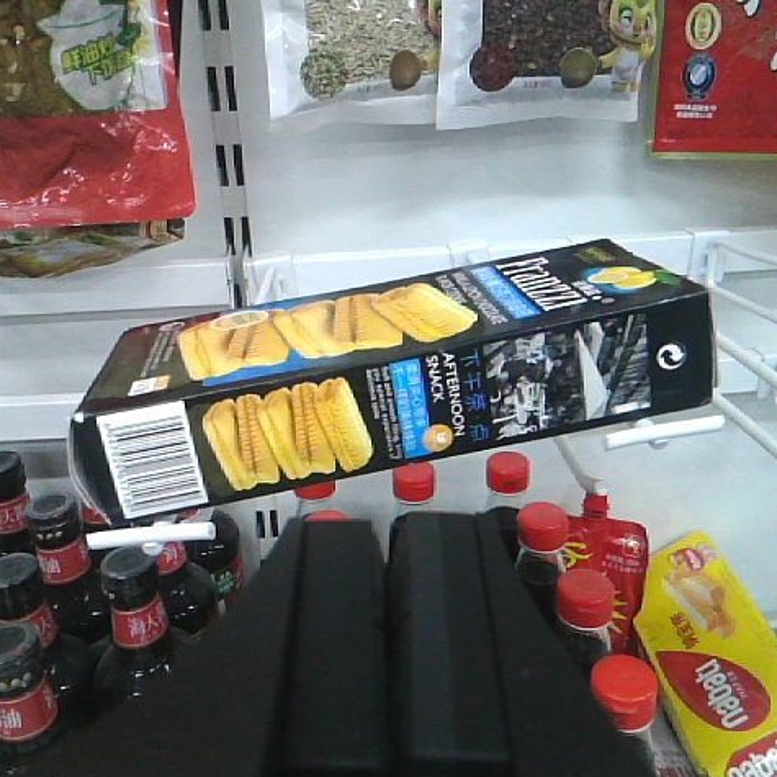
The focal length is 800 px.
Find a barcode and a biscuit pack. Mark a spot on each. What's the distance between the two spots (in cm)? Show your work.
Barcode: pixel (148, 442), depth ≈ 24.1 cm
Biscuit pack: pixel (234, 404), depth ≈ 24.1 cm
Difference in the image plane ≈ 2.8 cm
Depth difference = 24.1 - 24.1 = 0.0 cm
Total distance = √(difference in the image plane² + depth difference²) = √(2.8² + 0.0²) = 2.8 cm
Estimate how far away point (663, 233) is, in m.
0.578
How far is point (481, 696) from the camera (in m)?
0.078
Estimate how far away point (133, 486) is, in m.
0.244
